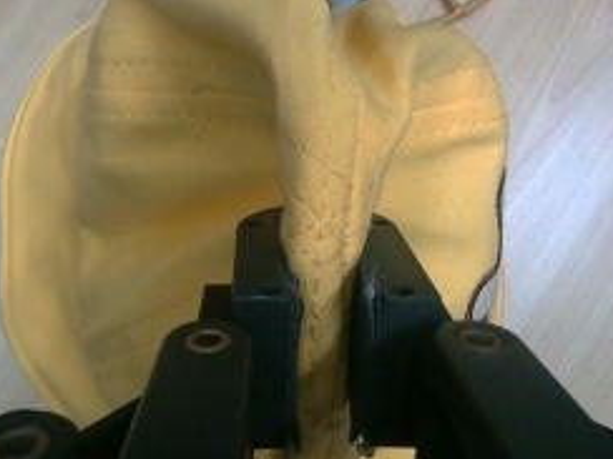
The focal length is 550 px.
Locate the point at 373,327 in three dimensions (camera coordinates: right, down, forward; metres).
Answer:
(0.010, 0.014, 0.081)

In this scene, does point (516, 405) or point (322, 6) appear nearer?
point (516, 405)

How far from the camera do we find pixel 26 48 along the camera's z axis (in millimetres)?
272

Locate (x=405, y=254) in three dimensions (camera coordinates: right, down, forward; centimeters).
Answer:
(1.7, 0.4, 9.5)

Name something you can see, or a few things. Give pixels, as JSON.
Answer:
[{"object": "hat", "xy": [232, 139]}]

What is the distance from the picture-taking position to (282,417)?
83 millimetres

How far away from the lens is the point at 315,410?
0.09 meters

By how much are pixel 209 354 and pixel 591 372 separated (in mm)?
257

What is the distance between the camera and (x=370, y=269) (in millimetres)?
89

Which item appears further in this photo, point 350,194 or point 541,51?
point 541,51

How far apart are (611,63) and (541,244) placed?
10.1 cm

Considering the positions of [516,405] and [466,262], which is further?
[466,262]

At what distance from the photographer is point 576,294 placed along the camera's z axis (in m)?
0.28

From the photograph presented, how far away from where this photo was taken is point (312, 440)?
9.0 centimetres

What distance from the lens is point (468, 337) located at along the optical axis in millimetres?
76

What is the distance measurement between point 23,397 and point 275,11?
0.24 m

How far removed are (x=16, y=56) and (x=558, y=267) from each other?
0.965ft

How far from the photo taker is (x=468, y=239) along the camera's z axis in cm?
14.2
